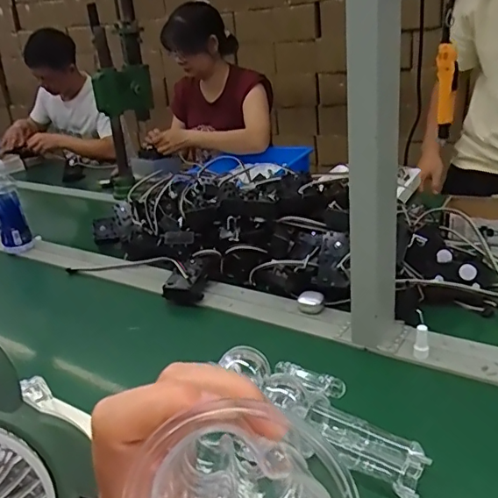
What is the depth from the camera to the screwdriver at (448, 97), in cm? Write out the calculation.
Edge pixels: (446, 42), (446, 139)
Real span across the line of sight: about 21.1 cm
Apparent span = 139 - 42 = 97 px
Focal length: about 510 px
Distance from the camera = focal length * real span / apparent span = 510 * 21.1 / 97 = 110.9 cm
